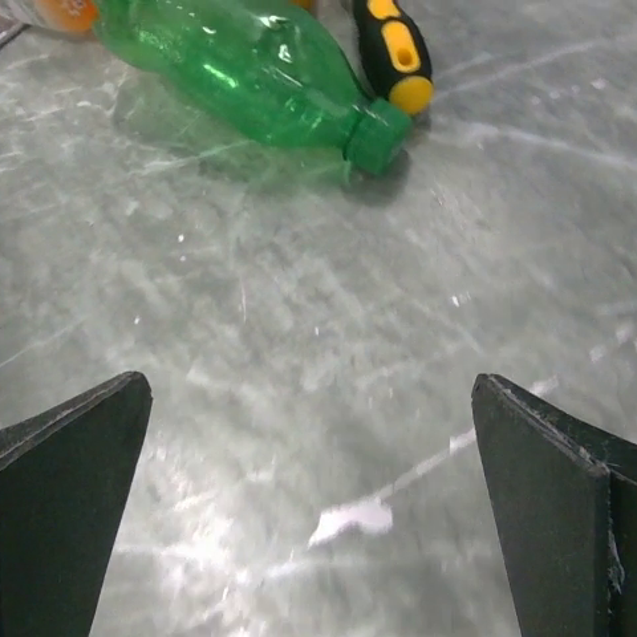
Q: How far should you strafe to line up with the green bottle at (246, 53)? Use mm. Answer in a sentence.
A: Seen from the wrist camera, the green bottle at (246, 53) is offset from the fingertips by 33 mm left.
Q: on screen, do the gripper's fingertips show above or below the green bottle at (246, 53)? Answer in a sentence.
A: In the picture, the gripper's fingertips are below the green bottle at (246, 53).
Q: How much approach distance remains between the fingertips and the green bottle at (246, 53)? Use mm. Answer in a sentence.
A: Depth-wise, along the approach, the green bottle at (246, 53) lies in front of the fingers by 166 mm.
